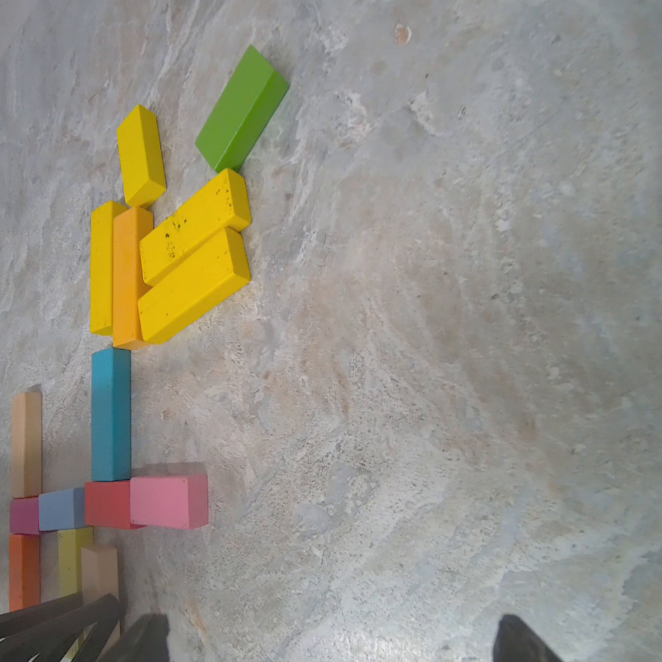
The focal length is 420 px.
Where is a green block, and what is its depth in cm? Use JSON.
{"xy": [254, 92], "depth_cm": 23.5}
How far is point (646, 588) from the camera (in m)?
0.14
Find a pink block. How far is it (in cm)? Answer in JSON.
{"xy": [171, 504], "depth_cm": 25.7}
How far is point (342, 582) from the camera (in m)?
0.20
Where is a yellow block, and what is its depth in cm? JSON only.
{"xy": [216, 209], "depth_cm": 24.9}
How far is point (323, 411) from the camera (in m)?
0.21
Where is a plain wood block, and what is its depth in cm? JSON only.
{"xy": [29, 402], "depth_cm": 39.0}
